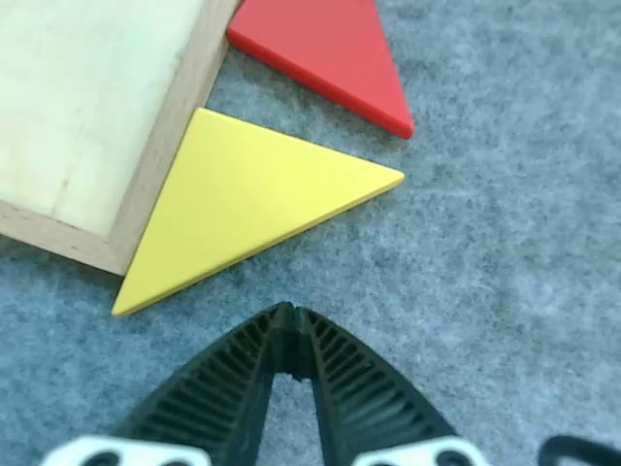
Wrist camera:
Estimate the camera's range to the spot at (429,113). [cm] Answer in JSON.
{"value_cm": 14.6}
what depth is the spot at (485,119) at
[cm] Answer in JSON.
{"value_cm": 14.7}
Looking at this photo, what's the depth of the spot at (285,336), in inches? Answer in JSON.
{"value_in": 4.4}
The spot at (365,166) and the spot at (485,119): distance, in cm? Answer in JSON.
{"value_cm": 4.7}
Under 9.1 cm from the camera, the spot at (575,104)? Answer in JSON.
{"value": false}
